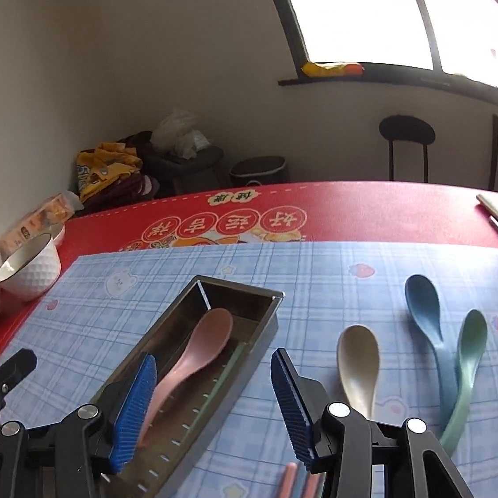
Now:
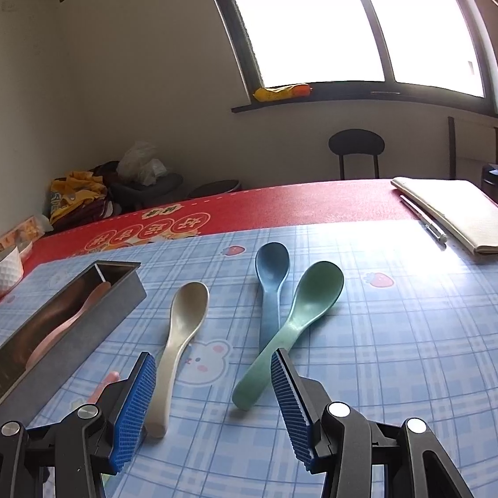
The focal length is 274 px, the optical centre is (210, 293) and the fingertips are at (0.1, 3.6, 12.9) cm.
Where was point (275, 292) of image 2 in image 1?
[440, 340]
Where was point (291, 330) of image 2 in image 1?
[468, 388]
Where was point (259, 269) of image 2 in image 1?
[412, 307]
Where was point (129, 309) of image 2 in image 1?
[263, 351]
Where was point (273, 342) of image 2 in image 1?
[460, 407]
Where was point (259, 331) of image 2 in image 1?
[436, 388]
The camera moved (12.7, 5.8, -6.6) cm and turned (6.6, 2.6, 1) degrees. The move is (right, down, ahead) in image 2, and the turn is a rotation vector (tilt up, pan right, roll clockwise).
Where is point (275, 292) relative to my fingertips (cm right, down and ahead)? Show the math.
Same point in image 1: (440, 340)
Lens distortion: too large to triangulate
Depth ≈ 22.8 cm
Right of the camera = (x − centre x) × depth ÷ focal length = (275 − 210) × 22.8 ÷ 274 = 5.4 cm
Down from the camera = (y − centre y) × depth ÷ focal length = (292 − 293) × 22.8 ÷ 274 = -0.1 cm
Offset = (right, down, depth) − fingertips = (5.4, -0.1, 22.8) − (0.1, 3.6, 12.9) = (5.3, -3.7, 9.9) cm
Between the fingers? no
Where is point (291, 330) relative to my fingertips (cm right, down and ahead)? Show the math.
Same point in image 1: (468, 388)
Lens distortion: too large to triangulate
Depth ≈ 18.6 cm
Right of the camera ≈ 5.7 cm
Down from the camera ≈ 2.6 cm
Offset = (right, down, depth) − fingertips = (5.7, 2.6, 18.6) − (0.1, 3.6, 12.9) = (5.6, -1.0, 5.7) cm
Between the fingers? no
